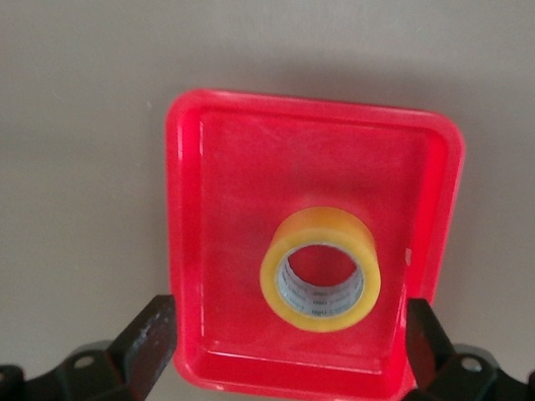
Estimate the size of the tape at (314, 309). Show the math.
Real size: about 12.0 cm
Edge pixels: (309, 208), (327, 331)
Size in pixels = sqrt((327 - 309)^2 + (331 - 208)^2) = 124 px
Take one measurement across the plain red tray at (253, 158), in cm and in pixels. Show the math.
Real size: about 26.6 cm
Edge pixels: (169, 236), (439, 263)
Size in pixels = sqrt((439 - 169)^2 + (263 - 236)^2) = 271 px
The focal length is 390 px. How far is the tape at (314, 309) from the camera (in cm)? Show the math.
Distance from the camera = focal length * real size / size in pixels = 390 * 12.0 / 124 = 37.7 cm
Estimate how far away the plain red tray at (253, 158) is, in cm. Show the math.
Distance from the camera = focal length * real size / size in pixels = 390 * 26.6 / 271 = 38.3 cm
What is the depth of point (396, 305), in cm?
42.7
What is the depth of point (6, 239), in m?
0.432
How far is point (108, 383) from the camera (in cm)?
10.1
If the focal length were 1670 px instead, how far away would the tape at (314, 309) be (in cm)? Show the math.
Distance from the camera = focal length * real size / size in pixels = 1670 * 12.0 / 124 = 161.6 cm
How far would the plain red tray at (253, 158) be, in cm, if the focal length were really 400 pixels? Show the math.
Distance from the camera = focal length * real size / size in pixels = 400 * 26.6 / 271 = 39.3 cm
